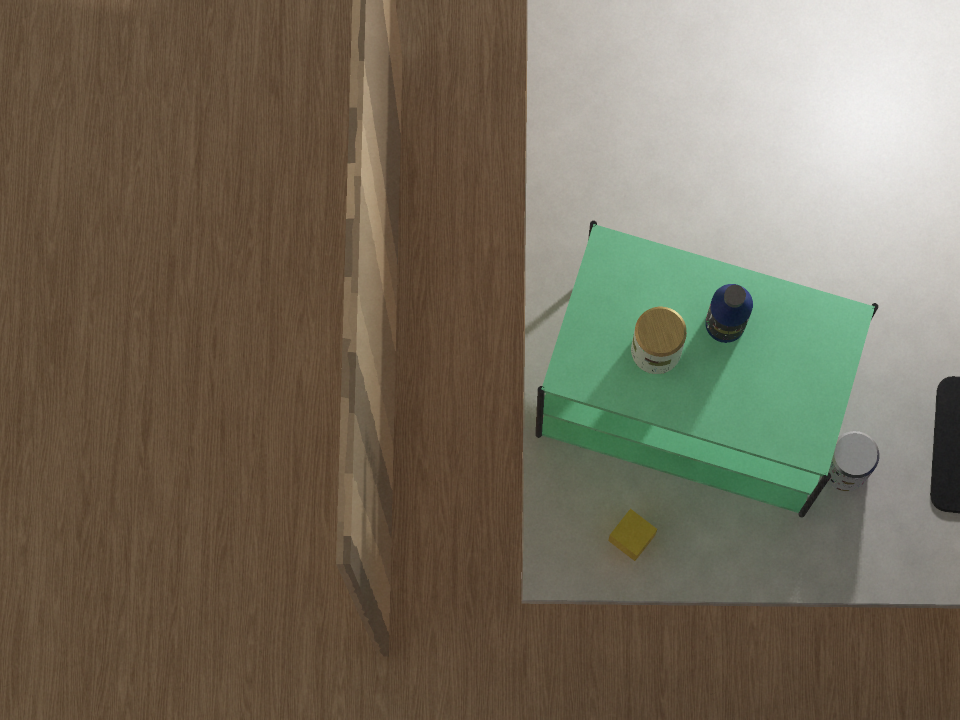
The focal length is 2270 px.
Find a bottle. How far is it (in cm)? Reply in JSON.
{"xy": [729, 313], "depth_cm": 322.9}
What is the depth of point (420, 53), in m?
4.469
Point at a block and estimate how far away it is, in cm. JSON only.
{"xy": [632, 534], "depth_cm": 352.3}
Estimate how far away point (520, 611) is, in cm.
418.9
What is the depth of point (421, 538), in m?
4.226
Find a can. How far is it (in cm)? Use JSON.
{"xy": [853, 460], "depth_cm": 349.0}
